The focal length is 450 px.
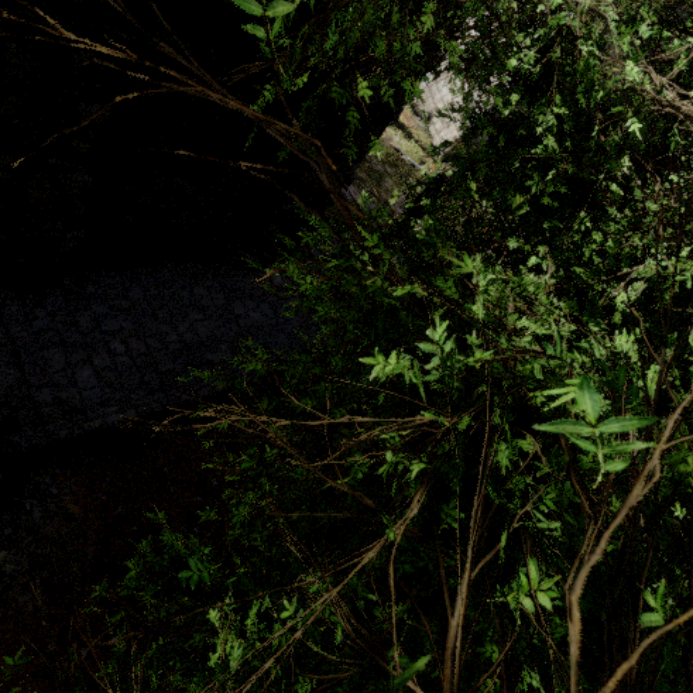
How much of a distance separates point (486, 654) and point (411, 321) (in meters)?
1.00

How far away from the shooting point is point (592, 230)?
304 centimetres

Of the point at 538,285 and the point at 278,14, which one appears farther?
the point at 538,285

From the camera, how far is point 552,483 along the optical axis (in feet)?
4.13

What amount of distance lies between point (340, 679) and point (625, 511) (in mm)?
935

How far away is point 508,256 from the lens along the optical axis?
11.5 feet

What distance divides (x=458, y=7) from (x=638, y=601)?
3311mm

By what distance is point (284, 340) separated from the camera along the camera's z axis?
1098cm

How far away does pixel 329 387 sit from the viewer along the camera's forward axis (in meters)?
1.47

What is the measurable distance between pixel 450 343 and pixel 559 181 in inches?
99.4

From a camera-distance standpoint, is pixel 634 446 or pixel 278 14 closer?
pixel 634 446

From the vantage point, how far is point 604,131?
11.3ft

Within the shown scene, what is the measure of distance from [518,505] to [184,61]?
1620 millimetres

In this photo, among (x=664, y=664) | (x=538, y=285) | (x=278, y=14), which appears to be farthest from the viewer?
(x=538, y=285)

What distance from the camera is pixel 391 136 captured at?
20127mm

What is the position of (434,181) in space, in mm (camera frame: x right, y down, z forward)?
(1234, -2279, 6212)

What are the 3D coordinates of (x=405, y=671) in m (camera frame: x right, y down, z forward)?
(0.10, 0.51, 0.70)

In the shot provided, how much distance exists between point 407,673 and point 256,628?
0.67 m

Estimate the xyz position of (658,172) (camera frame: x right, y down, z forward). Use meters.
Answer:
(2.62, -1.45, 3.60)

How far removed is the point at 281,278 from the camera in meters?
11.8

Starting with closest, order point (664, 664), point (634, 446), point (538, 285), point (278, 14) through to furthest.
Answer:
1. point (634, 446)
2. point (664, 664)
3. point (278, 14)
4. point (538, 285)

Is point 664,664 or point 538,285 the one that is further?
point 538,285

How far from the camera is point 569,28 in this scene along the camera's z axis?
271 centimetres
